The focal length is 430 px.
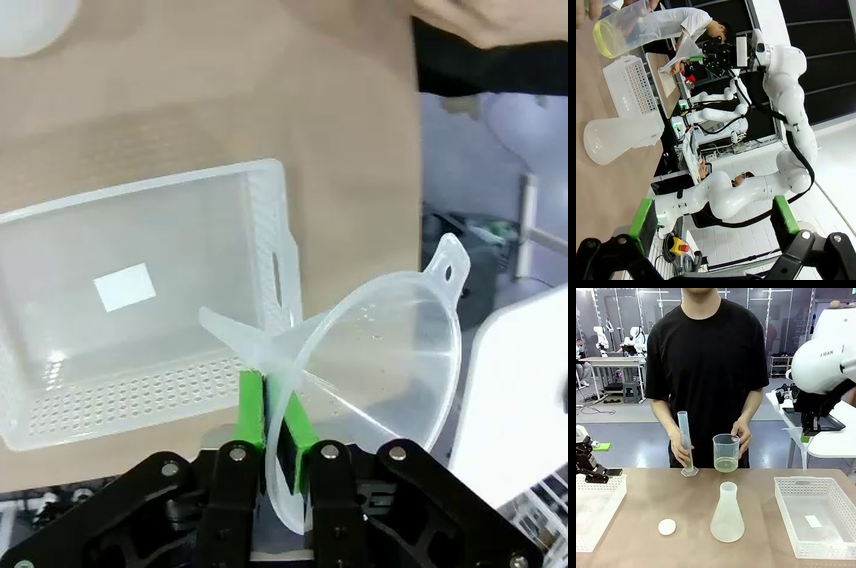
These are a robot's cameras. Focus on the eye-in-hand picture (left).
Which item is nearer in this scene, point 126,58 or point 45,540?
point 45,540

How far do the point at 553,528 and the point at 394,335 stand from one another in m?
3.383

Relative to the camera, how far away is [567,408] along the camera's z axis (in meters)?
0.747

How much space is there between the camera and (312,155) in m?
0.393

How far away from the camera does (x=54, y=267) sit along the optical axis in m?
0.352

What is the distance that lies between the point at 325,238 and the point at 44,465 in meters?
0.418

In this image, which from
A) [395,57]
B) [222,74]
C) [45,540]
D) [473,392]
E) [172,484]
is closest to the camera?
[45,540]

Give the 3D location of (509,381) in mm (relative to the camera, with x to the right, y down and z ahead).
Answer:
(384, 163, 646)

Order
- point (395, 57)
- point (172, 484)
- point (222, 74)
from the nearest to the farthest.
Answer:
point (172, 484) < point (222, 74) < point (395, 57)

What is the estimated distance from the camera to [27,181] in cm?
31.8

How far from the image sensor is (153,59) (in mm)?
316

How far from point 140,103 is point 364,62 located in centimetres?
21.4

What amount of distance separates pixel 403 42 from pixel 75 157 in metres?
0.332

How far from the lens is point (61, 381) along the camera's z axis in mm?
393

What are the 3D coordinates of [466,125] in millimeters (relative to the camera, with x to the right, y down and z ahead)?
(697, -595, 1448)

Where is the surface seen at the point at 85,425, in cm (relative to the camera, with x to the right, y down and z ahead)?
(-18.2, 13.1, 35.2)

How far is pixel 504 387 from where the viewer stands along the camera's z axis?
647 millimetres

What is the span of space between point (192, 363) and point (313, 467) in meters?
0.351

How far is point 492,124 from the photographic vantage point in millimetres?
1477

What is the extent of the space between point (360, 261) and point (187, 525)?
0.383 meters

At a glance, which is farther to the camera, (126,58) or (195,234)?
(195,234)

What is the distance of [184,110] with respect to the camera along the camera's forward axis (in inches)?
13.45

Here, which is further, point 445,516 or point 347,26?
point 347,26
